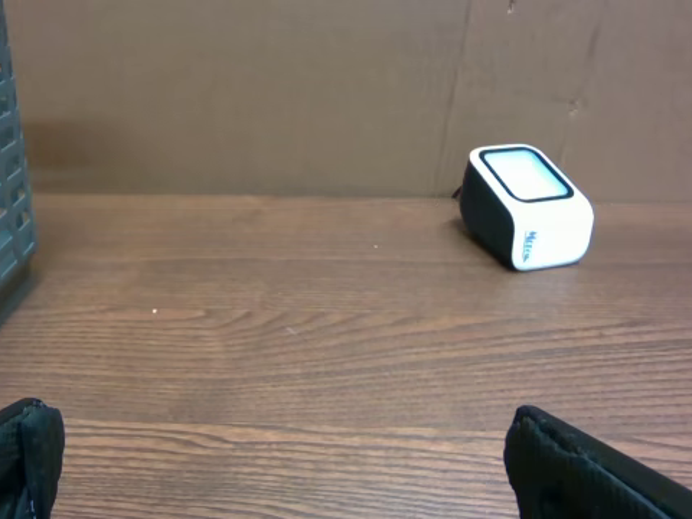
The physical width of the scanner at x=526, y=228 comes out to 15 cm.
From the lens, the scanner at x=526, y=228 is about 43 cm away.
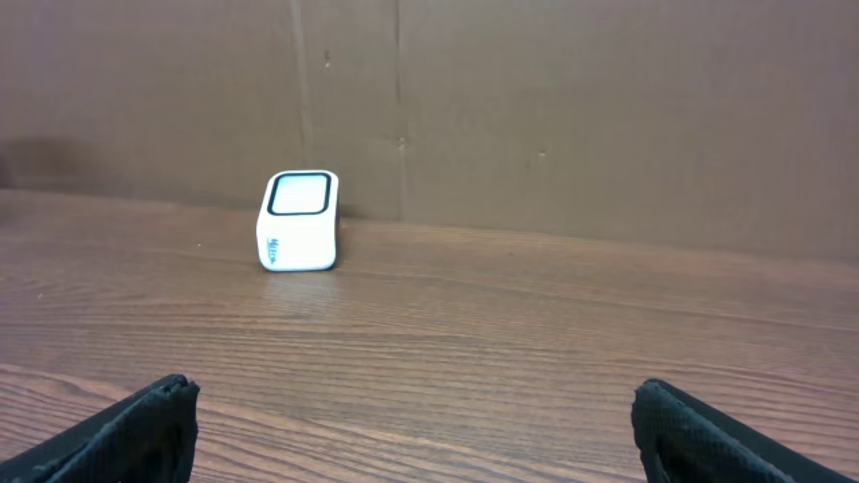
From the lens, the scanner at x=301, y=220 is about 50 cm away.
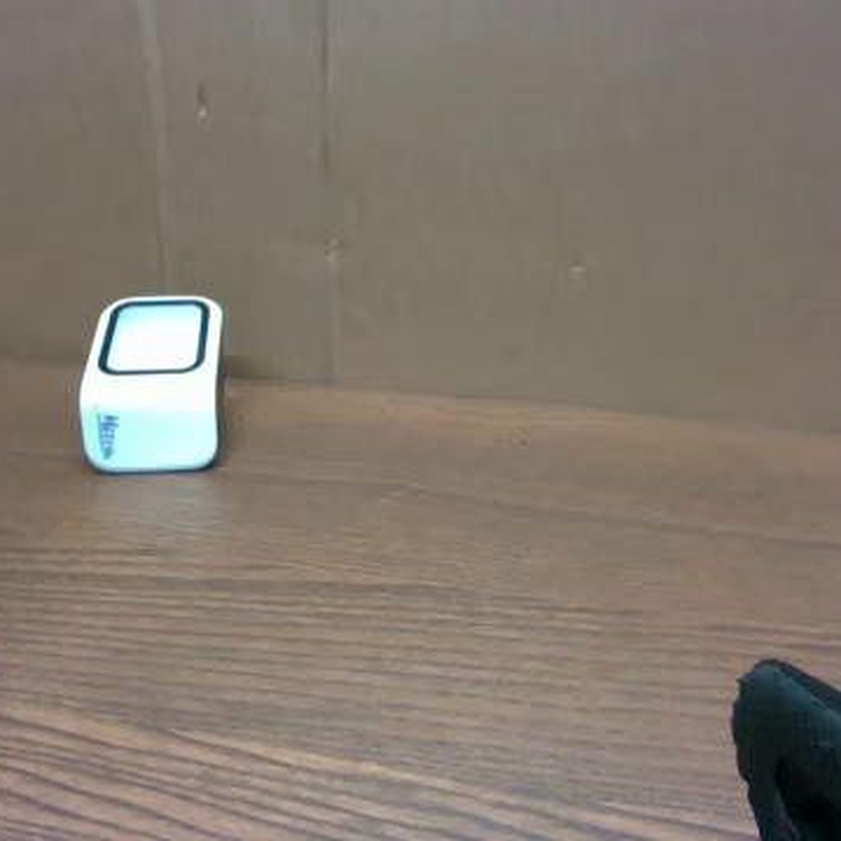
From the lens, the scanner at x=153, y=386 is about 50 cm away.
